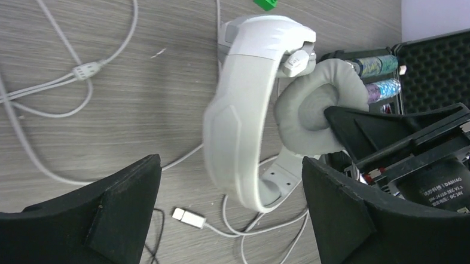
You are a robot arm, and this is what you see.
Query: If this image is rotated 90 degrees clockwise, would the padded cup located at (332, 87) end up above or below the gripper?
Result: Below
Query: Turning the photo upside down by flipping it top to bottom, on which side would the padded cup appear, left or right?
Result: Right
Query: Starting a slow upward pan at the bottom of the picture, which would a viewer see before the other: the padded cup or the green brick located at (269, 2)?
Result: The padded cup
